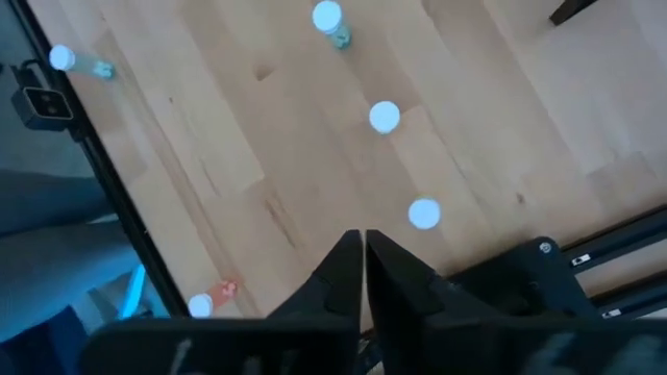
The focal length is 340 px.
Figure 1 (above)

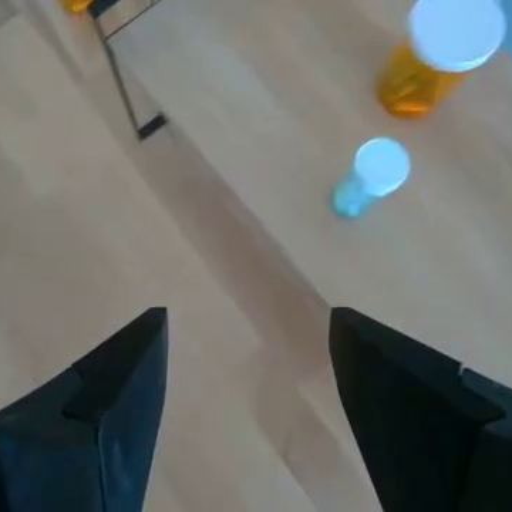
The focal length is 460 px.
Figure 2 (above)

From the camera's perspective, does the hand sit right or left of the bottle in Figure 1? right
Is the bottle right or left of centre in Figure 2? right
